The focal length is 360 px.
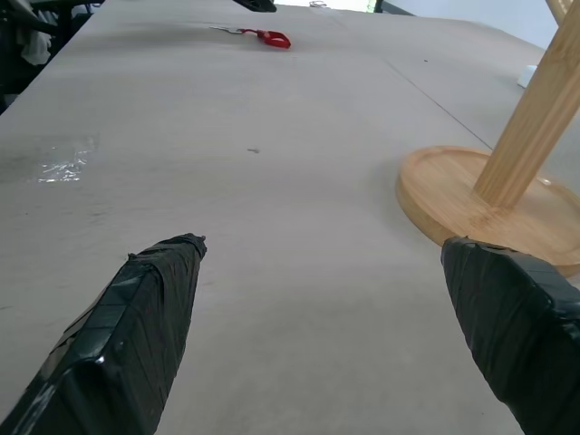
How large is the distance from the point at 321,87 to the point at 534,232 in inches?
9.47

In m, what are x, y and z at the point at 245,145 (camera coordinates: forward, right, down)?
(0.261, -0.029, -0.053)

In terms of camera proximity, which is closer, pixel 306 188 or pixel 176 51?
pixel 306 188

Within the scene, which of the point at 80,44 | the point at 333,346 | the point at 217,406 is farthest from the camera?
the point at 80,44

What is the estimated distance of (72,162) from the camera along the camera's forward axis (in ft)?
0.735

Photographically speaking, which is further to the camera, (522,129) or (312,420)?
(522,129)

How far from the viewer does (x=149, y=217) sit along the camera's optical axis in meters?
0.194

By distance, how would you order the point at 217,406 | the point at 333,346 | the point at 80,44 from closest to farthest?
1. the point at 217,406
2. the point at 333,346
3. the point at 80,44

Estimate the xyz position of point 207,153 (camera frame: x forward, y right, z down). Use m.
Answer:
(0.247, -0.054, -0.045)

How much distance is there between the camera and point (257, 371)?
0.130 meters

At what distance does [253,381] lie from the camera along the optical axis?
0.415ft

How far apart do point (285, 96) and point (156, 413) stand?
30.8 cm

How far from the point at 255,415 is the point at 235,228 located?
9.7 centimetres

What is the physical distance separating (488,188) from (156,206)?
0.666 ft

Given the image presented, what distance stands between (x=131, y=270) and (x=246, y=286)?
93 millimetres

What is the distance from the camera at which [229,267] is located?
0.169m

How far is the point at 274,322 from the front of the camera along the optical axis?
0.485 feet

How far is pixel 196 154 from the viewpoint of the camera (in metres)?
0.244

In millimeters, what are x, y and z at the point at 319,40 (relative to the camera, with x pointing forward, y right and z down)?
(511, 49, -256)

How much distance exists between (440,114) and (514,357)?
1.085ft

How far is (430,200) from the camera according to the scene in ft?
0.716

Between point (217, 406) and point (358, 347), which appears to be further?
point (358, 347)

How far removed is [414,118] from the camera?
33.6 centimetres
